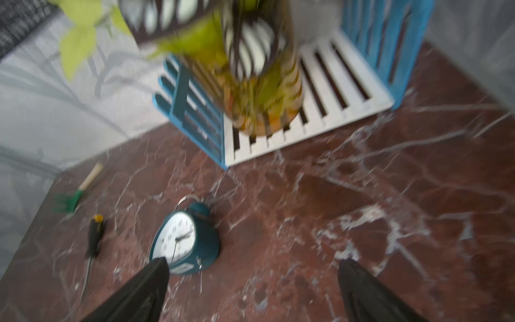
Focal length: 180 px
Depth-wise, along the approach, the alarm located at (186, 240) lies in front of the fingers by 0.120 meters.
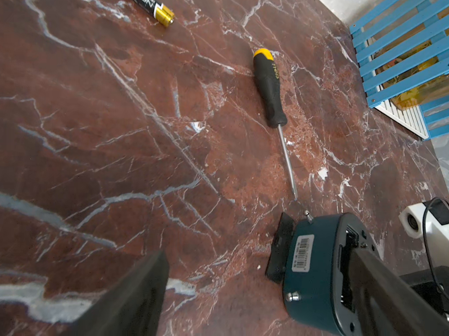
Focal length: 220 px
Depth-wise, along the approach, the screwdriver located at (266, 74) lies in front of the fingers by 0.184 meters.
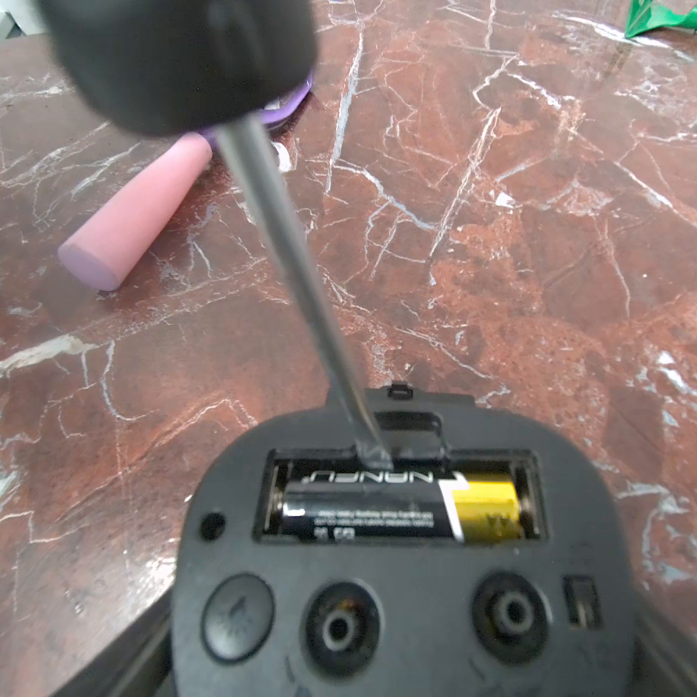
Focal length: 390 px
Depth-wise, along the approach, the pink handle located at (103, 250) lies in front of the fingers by 0.113 meters.
